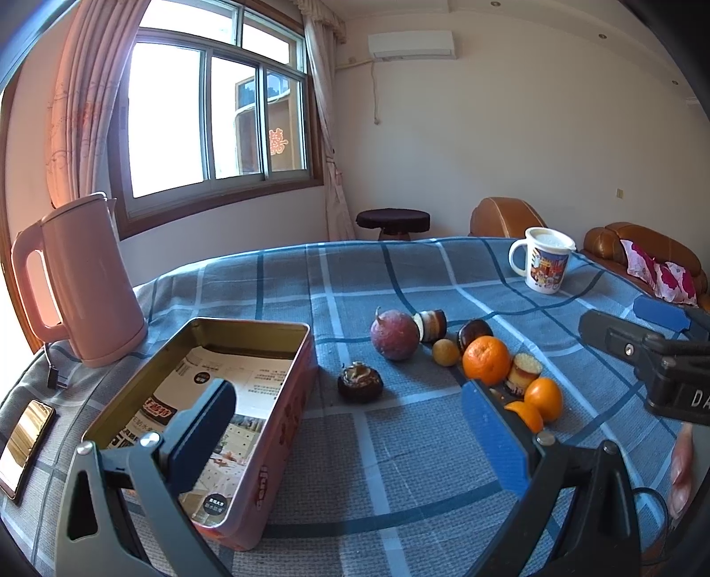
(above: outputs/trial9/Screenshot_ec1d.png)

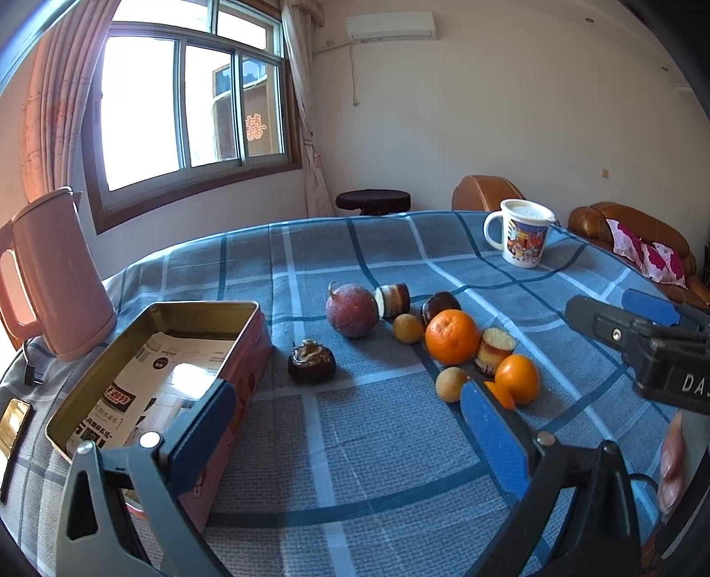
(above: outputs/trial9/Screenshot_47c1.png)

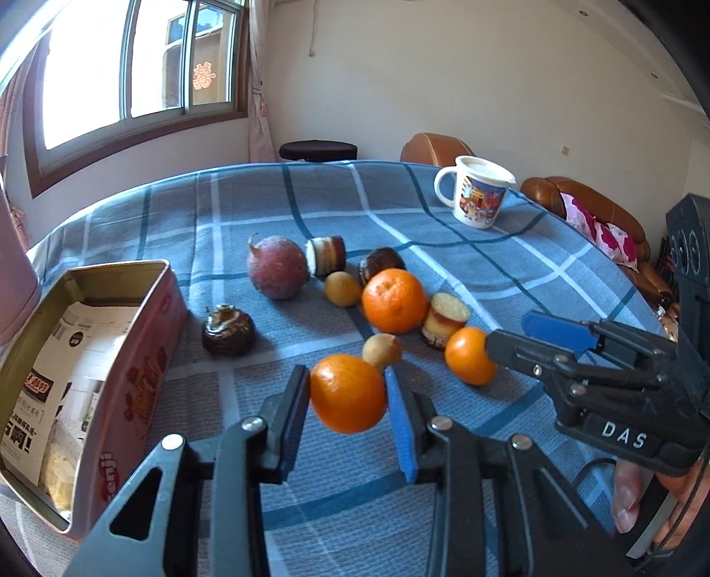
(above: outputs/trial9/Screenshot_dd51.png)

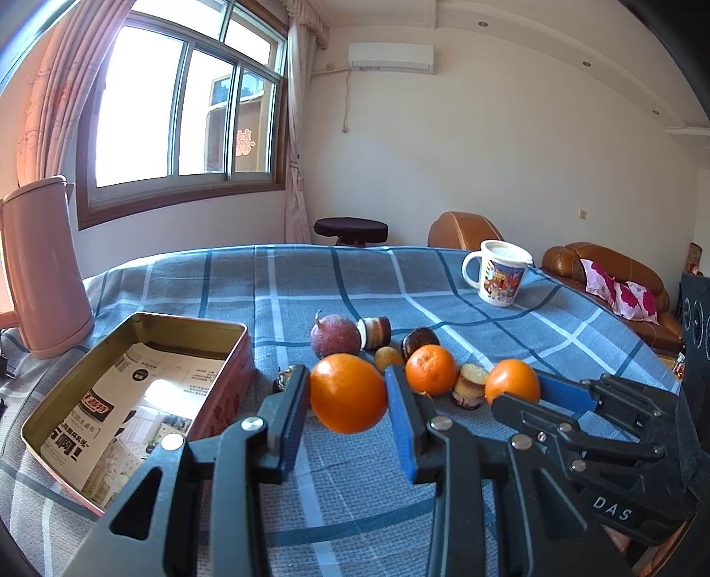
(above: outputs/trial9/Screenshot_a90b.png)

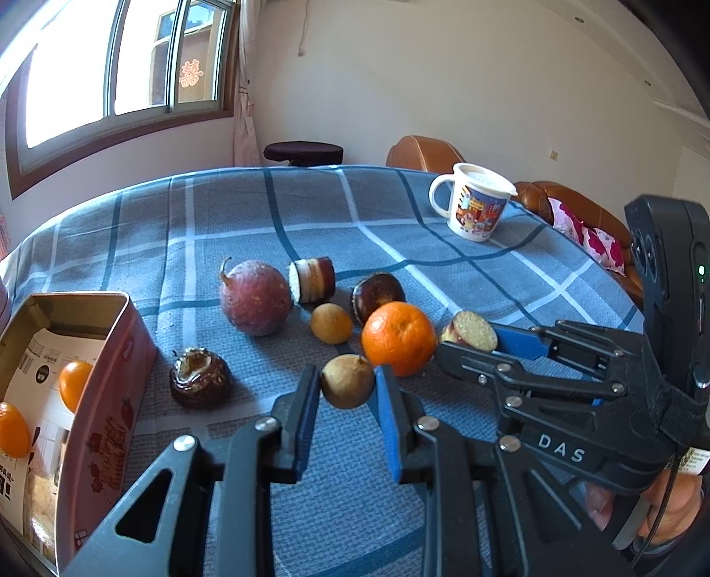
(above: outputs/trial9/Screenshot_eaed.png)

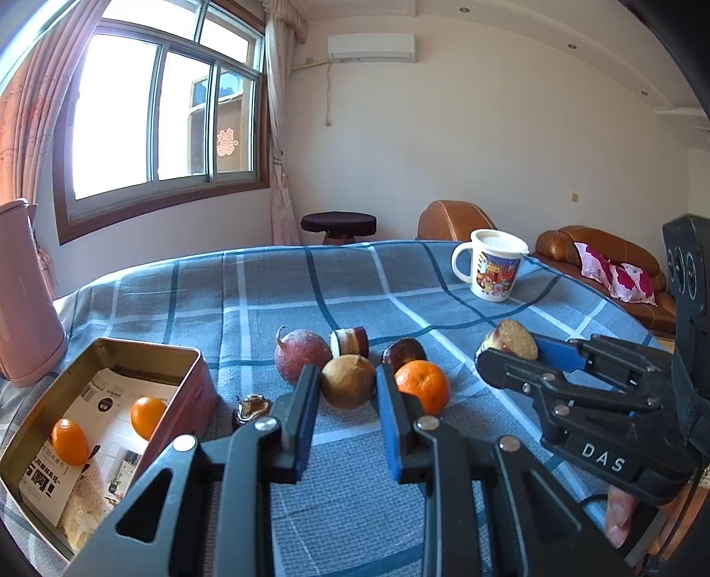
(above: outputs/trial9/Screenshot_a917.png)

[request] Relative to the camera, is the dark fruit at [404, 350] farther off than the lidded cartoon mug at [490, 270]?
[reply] no
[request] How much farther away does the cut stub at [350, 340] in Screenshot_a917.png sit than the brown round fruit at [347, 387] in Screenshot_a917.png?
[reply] ~13.8 cm
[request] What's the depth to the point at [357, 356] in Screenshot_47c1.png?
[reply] ~24.0 cm
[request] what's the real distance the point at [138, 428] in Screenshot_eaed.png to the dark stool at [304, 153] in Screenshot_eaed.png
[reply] ~197.2 cm
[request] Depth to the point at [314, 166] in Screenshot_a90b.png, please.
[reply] ~236.9 cm
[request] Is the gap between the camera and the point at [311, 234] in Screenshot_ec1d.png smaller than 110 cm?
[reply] no
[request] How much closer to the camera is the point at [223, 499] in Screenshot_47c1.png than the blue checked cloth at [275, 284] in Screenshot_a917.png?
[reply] 25.1 cm
